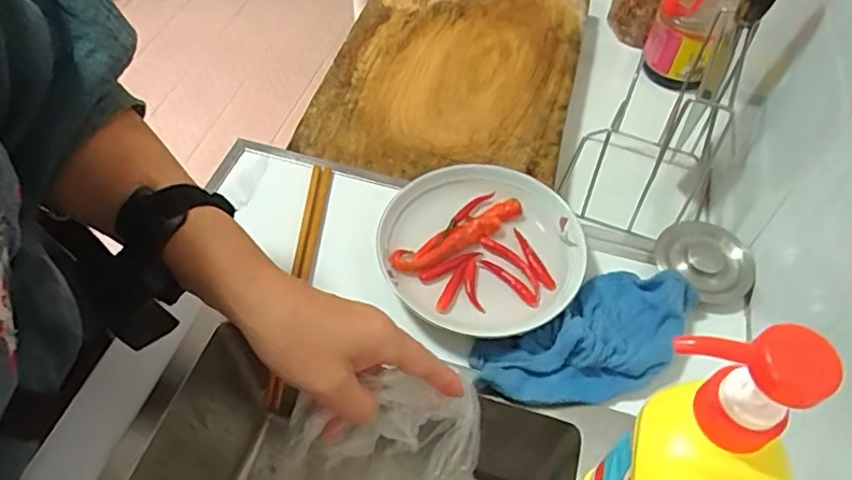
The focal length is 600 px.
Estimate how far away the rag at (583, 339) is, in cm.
48.2
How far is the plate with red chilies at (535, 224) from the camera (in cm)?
52.6
